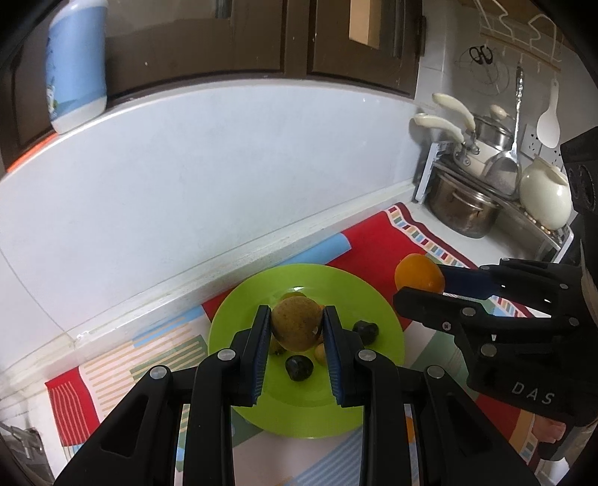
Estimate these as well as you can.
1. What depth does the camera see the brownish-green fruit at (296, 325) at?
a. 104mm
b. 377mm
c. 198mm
a
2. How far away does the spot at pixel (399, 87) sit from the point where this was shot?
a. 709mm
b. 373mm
b
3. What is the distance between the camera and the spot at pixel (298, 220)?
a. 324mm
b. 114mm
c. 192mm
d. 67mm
a
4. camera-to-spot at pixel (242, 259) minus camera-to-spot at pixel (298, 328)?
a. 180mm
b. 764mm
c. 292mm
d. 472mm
a
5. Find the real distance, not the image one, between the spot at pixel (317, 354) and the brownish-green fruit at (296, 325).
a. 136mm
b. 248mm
a
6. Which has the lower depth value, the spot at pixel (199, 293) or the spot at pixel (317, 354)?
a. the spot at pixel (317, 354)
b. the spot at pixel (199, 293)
a
